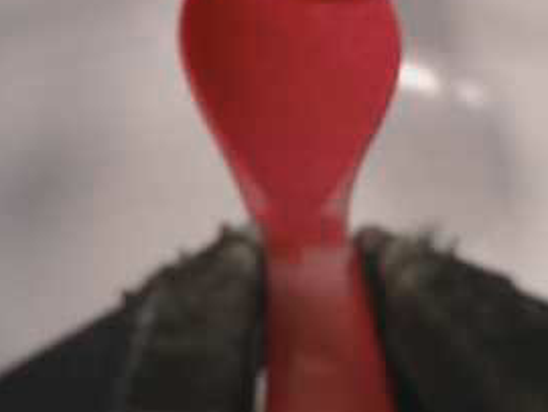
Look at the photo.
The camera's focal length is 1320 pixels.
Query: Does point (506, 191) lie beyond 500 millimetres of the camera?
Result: No
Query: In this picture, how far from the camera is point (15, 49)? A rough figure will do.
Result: 25 centimetres
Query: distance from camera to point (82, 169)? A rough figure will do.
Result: 26 centimetres
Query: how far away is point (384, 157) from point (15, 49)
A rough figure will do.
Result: 8 centimetres
